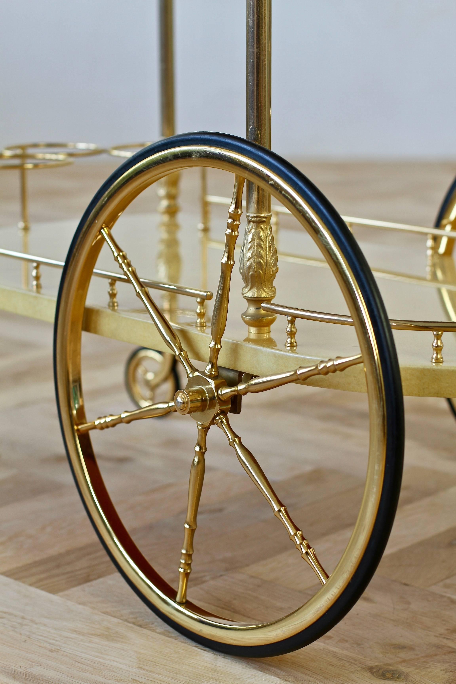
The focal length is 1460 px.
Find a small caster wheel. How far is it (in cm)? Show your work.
Pixel: (150, 377)
Opposite edges: (146, 347), (153, 402)
Apparent size = sqrt((153 - 146)^2 + (402 - 347)^2) = 55 px
True size ≈ 5.2 cm
Distance from the camera = focal length * true size / apparent size = 1460 * 5.2 / 55 = 138.0 cm
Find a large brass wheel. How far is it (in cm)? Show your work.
Pixel: (218, 396)
Opposite edges: (185, 137), (279, 650)
Apparent size = sqrt((279 - 185)^2 + (650 - 137)^2) = 522 px
True size ≈ 29.4 cm
Distance from the camera = focal length * true size / apparent size = 1460 * 29.4 / 522 = 82.2 cm
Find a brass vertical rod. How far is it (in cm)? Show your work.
Pixel: (23, 221)
Opposite edges: (23, 158), (25, 289)
Apparent size = sqrt((25 - 23)^2 + (289 - 158)^2) = 131 px
True size ≈ 10.8 cm
Distance from the camera = focal length * true size / apparent size = 1460 * 10.8 / 131 = 120.4 cm
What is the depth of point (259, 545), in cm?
104.5
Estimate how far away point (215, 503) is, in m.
1.13
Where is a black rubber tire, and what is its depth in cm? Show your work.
Pixel: (386, 367)
Opposite edges: (255, 145), (341, 617)
Apparent size = sqrt((341 - 255)^2 + (617 - 145)^2) = 480 px
True size ≈ 24.7 cm
Distance from the camera = focal length * true size / apparent size = 1460 * 24.7 / 480 = 75.1 cm
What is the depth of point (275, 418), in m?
1.36
